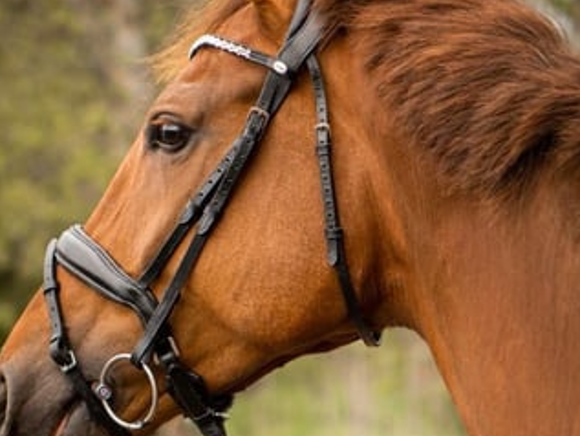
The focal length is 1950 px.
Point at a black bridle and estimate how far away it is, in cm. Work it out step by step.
Position in the image: (196, 224)
Opposite edges: (94, 418), (321, 22)
Span in pixels = √((321 - 94)² + (418 - 22)²) = 456 px
Real span ≈ 50.0 cm
Depth = focal length × real span / span in pixels = 1950 × 50.0 / 456 = 213.8 cm
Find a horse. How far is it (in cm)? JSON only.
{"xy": [365, 182], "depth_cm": 200.6}
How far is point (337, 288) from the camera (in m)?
2.059
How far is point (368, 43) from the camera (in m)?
1.984
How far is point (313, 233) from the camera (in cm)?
204.1
